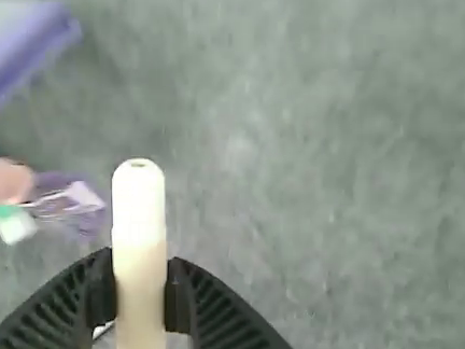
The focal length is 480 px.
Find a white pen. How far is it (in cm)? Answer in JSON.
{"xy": [139, 215], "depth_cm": 12.0}
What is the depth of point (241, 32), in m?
0.284
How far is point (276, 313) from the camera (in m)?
0.283
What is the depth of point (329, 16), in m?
0.283
